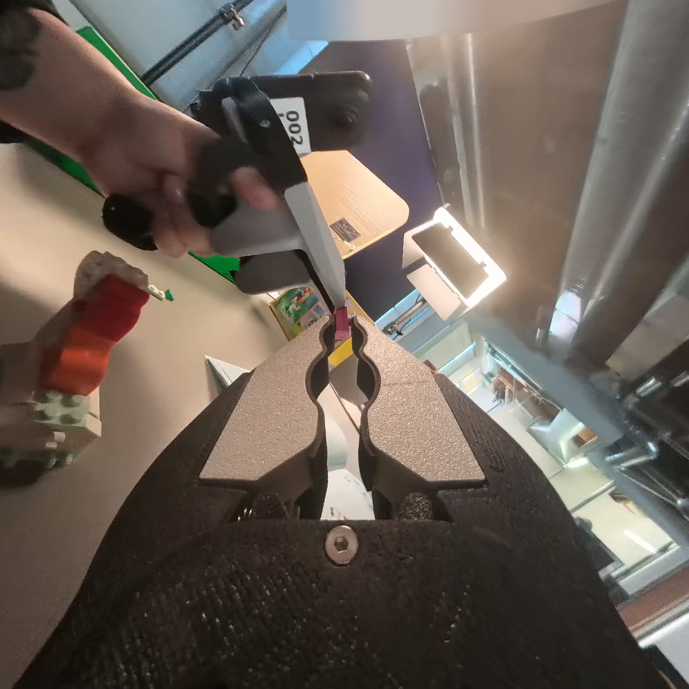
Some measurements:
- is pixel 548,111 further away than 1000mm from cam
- yes
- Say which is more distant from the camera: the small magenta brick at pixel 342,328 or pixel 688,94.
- pixel 688,94
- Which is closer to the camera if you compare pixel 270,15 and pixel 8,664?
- pixel 8,664
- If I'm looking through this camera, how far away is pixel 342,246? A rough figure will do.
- 618mm
